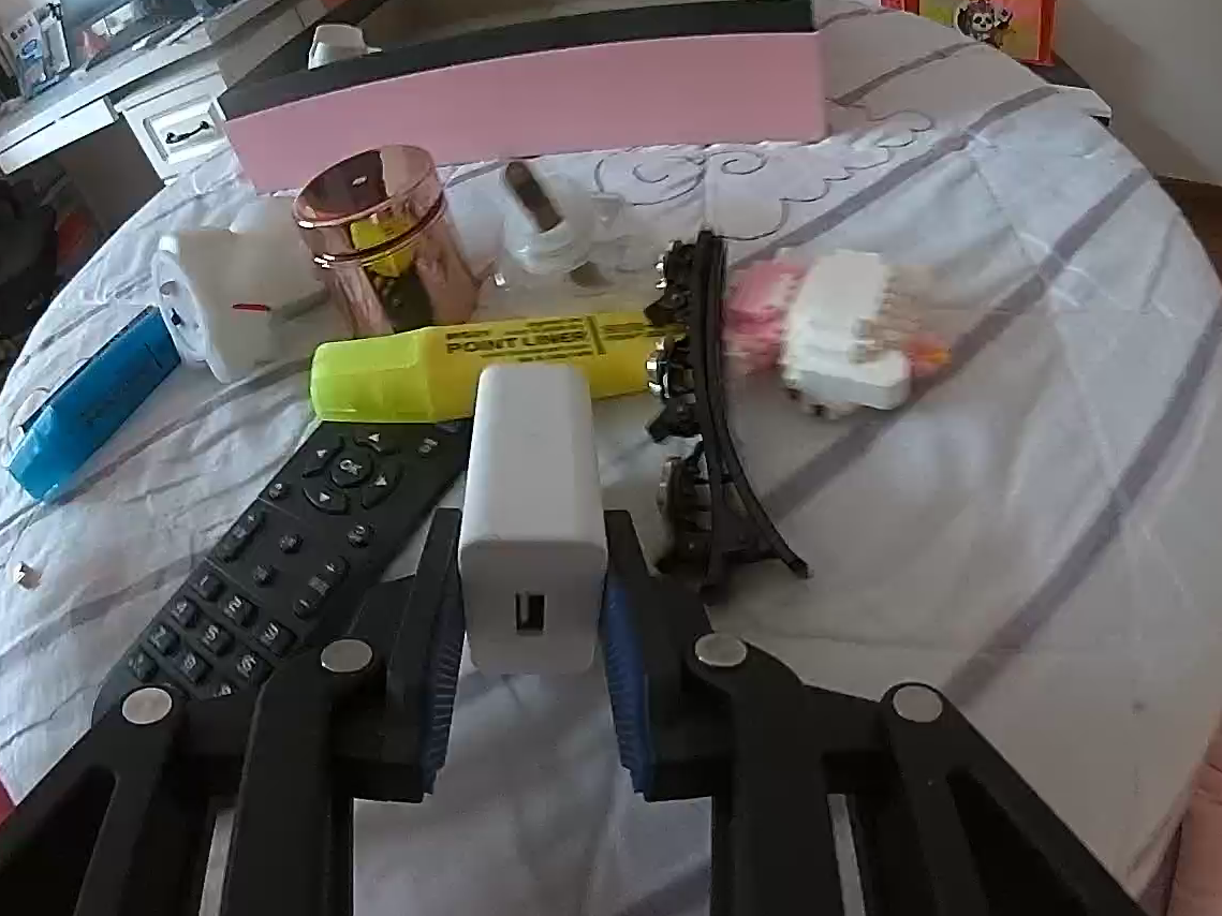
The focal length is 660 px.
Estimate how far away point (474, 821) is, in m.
0.099
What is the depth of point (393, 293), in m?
0.192
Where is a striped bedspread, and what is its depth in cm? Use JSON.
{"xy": [1043, 542], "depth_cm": 10.4}
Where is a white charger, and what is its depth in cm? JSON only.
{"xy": [530, 551], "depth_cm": 9.8}
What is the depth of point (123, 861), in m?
0.041
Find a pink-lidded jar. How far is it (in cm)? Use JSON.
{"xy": [376, 218], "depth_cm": 17.6}
